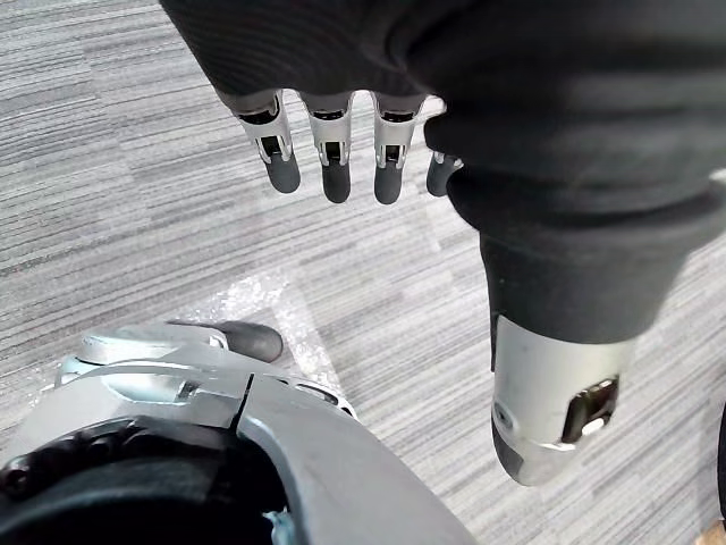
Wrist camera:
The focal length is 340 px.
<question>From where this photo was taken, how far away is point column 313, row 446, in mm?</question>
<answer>Somewhere near 93 mm.</answer>
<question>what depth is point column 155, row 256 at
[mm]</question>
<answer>Approximately 500 mm.</answer>
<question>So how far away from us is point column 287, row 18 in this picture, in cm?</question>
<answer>Roughly 6.7 cm from the viewpoint.</answer>
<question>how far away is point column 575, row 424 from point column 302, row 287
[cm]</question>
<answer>About 50.4 cm apart.</answer>
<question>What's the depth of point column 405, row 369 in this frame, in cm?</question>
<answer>Somewhere near 60.5 cm.</answer>
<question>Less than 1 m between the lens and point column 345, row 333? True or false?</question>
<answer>True.</answer>
